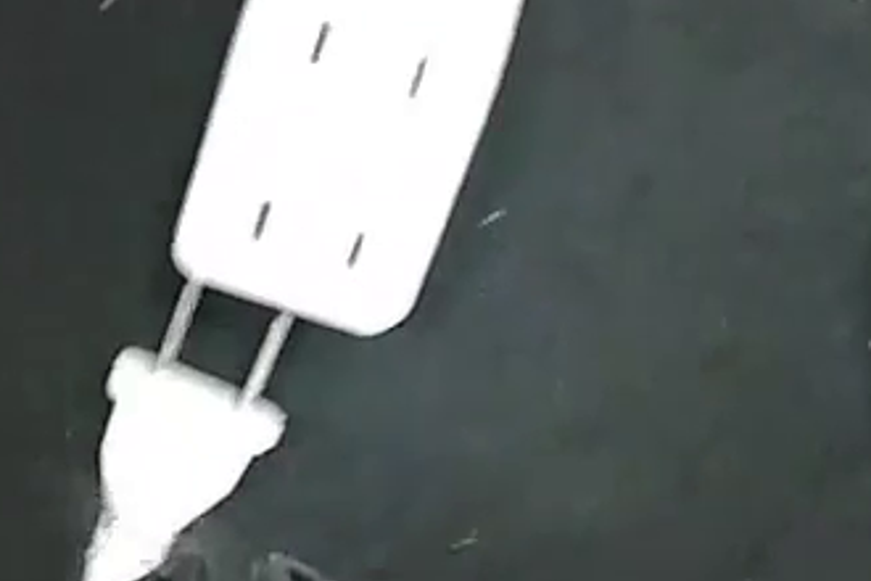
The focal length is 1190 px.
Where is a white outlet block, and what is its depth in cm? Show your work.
Pixel: (347, 83)
Edge pixels: (239, 25), (486, 110)
Size in pixels = sqrt((486 - 239)^2 + (110 - 25)^2) = 261 px
Actual size: about 3.0 cm
Distance = focal length * actual size / size in pixels = 1190 * 3.0 / 261 = 13.7 cm
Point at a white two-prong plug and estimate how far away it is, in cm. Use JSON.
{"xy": [183, 434], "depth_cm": 17.0}
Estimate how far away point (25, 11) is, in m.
0.15
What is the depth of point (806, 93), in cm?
15.7
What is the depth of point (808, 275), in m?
0.17
